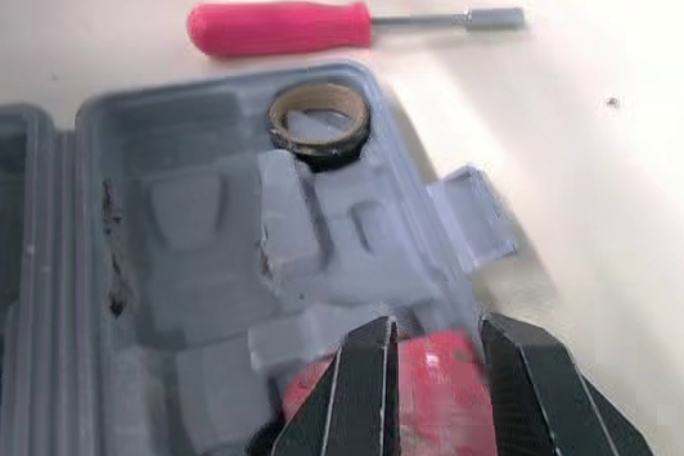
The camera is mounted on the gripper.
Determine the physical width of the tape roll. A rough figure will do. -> 0.04 meters
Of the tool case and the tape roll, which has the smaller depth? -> The tool case
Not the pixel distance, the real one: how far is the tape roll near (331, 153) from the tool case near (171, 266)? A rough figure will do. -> 0.07 meters
